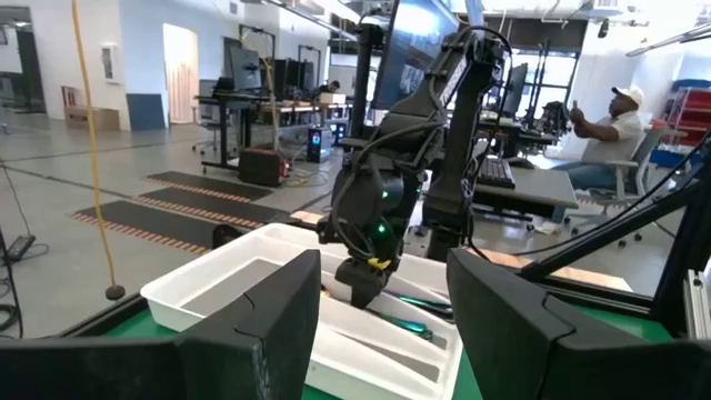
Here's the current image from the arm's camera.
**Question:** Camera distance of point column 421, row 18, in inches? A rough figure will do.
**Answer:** 50 inches

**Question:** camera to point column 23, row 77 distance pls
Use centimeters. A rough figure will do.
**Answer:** 533 centimeters

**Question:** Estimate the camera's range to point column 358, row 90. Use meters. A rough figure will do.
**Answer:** 1.31 meters

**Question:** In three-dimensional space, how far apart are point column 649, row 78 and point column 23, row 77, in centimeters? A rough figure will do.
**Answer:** 896 centimeters

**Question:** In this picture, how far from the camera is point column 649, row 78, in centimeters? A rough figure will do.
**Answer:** 484 centimeters

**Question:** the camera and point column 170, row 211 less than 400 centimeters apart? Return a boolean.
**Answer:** true

